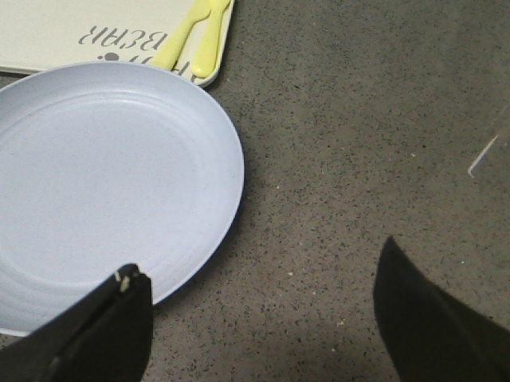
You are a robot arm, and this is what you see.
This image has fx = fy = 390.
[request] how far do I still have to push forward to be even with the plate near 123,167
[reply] Approximately 7.8 in.
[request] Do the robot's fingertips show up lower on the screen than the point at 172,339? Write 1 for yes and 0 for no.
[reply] 0.
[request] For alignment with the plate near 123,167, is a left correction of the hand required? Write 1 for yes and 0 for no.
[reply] 1
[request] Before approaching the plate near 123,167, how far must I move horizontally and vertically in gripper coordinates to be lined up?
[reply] 4.2 in to the left; 1.1 in down.
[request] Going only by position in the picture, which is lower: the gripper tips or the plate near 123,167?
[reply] The gripper tips.
